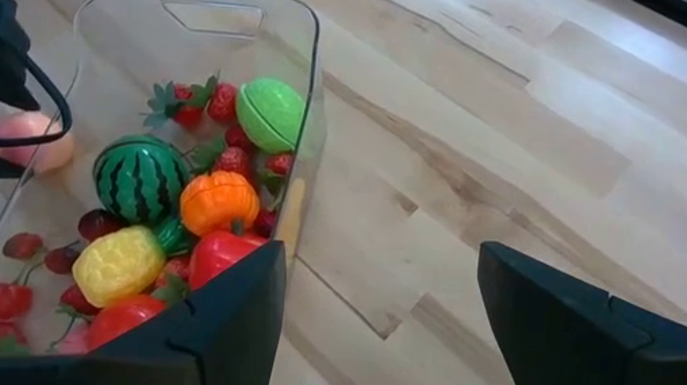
**Question:** how far is the point at (191, 255) from the watermelon at (142, 176) in real life
Measure in millimeters. Answer in JSON.
**Answer:** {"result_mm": 63}

**Question:** How far away from the viewer does the watermelon at (142, 176) sit in millimeters? Answer in JSON.
**Answer:** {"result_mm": 293}

**Question:** For this image, determine the depth of the point at (341, 74). Measure in millimeters. Answer in JSON.
**Answer:** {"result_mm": 378}

